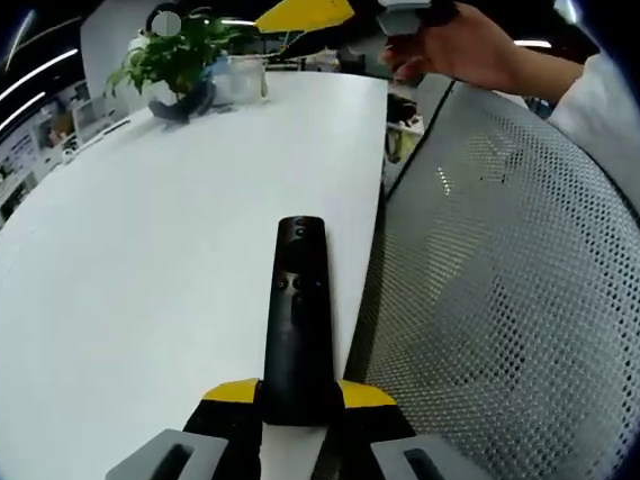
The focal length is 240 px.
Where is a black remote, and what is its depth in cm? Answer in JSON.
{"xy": [298, 324], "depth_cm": 12.1}
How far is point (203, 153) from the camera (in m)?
0.318
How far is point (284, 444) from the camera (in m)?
0.099
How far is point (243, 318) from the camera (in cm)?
15.2
